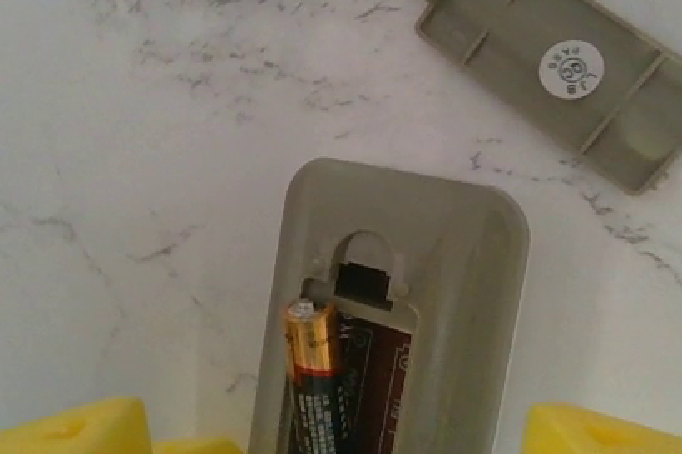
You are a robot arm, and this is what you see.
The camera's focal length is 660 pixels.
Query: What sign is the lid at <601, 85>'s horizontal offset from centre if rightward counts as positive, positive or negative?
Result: positive
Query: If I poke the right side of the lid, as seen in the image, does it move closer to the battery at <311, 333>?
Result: yes
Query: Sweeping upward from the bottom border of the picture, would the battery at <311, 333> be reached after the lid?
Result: no
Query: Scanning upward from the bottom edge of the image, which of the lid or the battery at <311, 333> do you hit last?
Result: the lid
